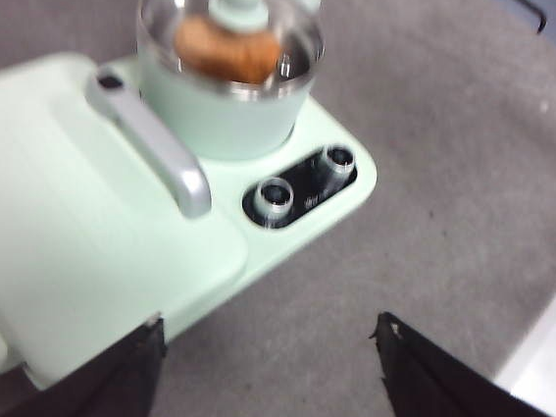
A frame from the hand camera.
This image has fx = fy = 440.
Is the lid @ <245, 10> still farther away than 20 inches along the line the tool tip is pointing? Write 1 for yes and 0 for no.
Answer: 0
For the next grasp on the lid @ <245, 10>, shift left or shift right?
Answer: left
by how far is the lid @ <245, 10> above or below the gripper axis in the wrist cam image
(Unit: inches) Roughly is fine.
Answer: up 4 inches
